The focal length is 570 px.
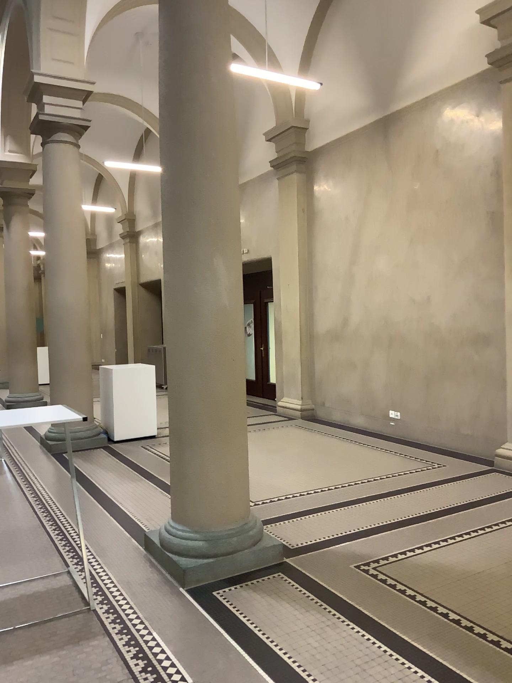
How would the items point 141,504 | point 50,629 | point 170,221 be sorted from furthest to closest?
point 141,504, point 170,221, point 50,629

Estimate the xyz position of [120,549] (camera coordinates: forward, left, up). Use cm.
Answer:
(400, 95, -151)

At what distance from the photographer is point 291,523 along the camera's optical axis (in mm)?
4355

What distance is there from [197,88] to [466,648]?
348 centimetres

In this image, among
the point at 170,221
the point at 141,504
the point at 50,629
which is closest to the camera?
the point at 50,629

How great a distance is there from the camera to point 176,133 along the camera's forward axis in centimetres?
359

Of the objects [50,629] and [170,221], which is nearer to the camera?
[50,629]

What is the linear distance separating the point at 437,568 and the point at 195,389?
1.89 meters

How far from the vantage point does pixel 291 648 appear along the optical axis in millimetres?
2723

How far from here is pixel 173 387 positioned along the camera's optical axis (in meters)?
3.68

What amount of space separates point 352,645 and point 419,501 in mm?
2270

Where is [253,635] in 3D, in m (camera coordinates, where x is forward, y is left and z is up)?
(2.84, 0.01, -1.50)

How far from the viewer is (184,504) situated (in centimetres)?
370

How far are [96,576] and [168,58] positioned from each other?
3191 millimetres

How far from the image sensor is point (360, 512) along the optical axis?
458cm

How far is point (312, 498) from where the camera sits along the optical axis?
4.91 meters

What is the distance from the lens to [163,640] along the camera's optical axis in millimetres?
2830

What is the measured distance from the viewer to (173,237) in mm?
3625

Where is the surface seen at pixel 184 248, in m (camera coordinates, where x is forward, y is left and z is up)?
(3.62, 0.45, 0.55)

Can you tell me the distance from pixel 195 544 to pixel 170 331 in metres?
1.35

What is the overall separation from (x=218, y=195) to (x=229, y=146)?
335 millimetres
